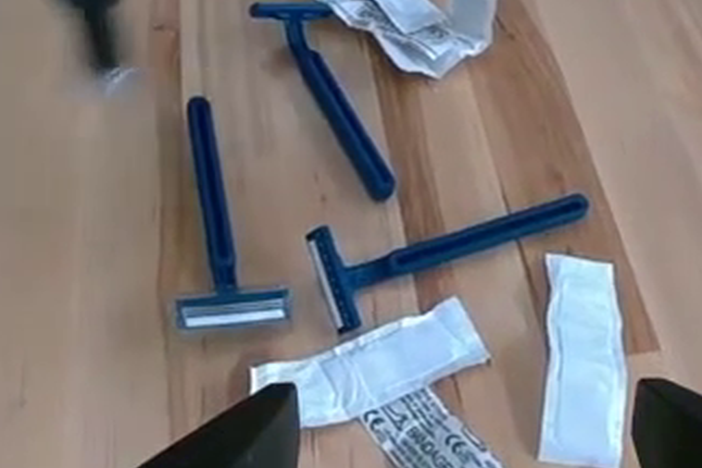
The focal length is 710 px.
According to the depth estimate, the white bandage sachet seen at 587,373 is 25cm from the camera.
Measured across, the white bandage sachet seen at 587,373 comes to 3cm.
